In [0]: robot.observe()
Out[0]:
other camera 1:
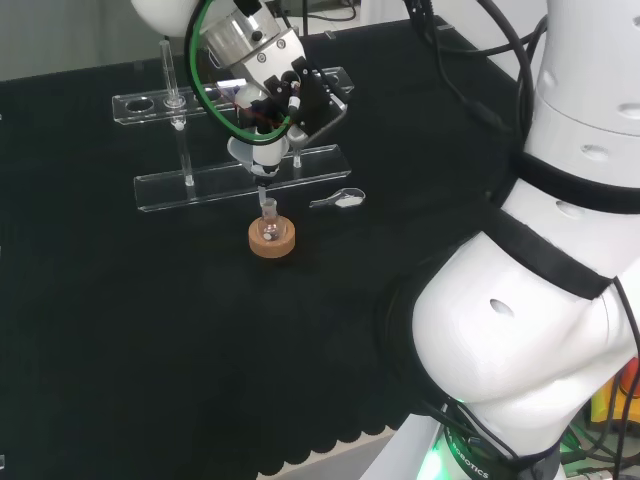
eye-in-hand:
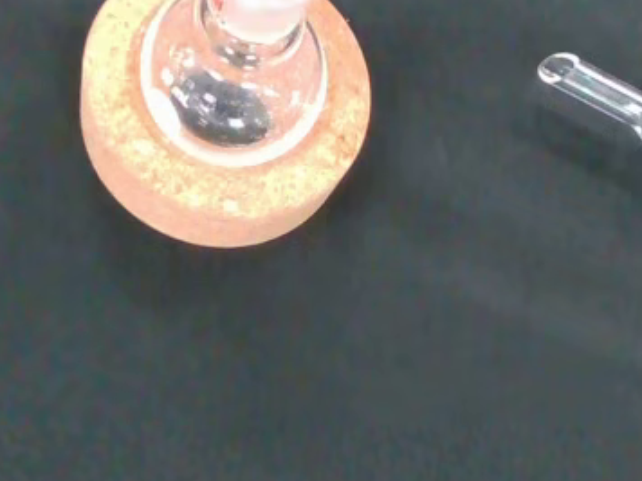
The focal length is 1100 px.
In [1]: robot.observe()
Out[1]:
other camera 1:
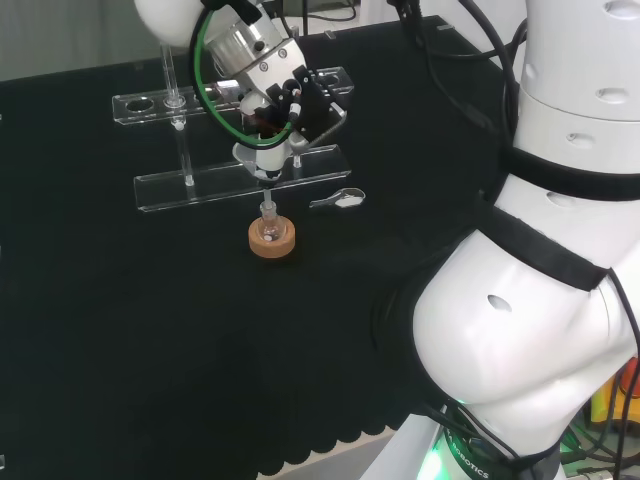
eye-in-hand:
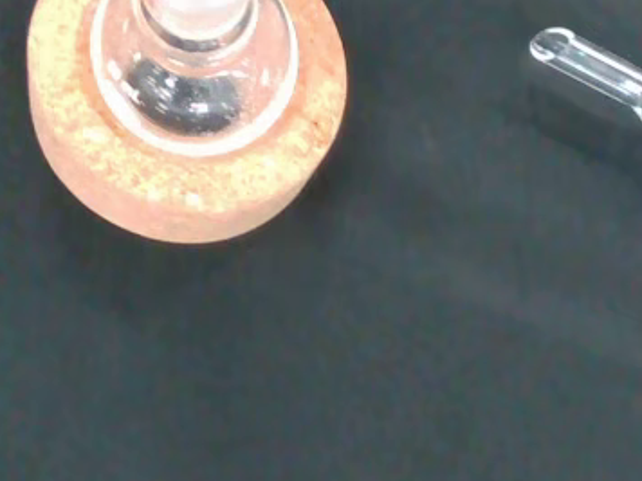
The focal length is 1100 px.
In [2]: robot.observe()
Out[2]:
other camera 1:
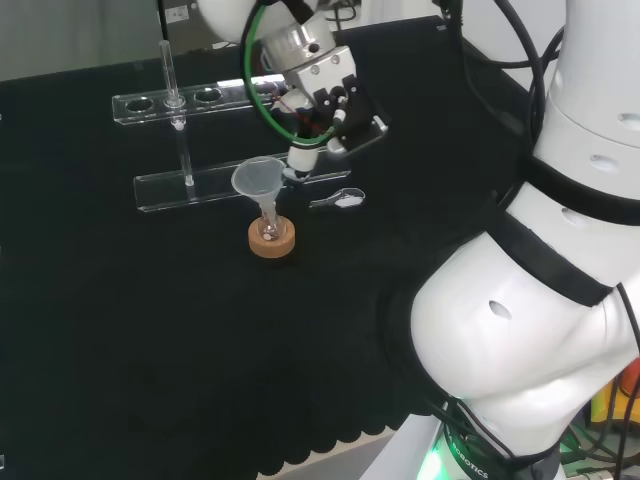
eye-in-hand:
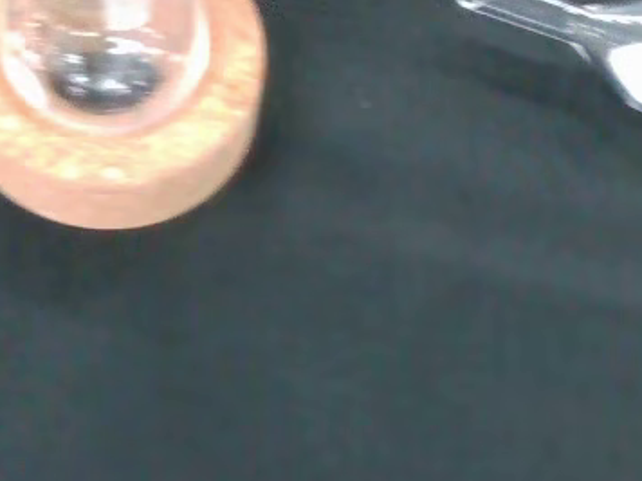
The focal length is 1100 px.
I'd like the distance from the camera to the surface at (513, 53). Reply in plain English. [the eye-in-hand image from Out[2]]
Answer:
The distance from the camera to the surface at (513, 53) is 33.5 cm.
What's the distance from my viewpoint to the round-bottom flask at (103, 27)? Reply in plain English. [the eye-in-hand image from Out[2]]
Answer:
The depth of the round-bottom flask at (103, 27) is 26.1 cm.
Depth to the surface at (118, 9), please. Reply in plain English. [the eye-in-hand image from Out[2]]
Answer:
The camera is separated from the surface at (118, 9) by 25.9 cm.
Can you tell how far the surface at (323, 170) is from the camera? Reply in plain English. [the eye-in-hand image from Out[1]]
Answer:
From the look of it, the surface at (323, 170) is 31.2 cm from the camera.
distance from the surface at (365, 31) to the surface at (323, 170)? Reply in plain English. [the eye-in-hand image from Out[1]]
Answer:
The actual distance between the surface at (365, 31) and the surface at (323, 170) is close to 4.6 cm.
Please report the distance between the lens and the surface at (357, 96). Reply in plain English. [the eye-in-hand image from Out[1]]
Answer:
The scene depth at the surface at (357, 96) is 32.1 cm.
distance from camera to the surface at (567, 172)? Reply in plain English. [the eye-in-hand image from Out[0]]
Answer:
The surface at (567, 172) sits 35.8 cm from the camera.
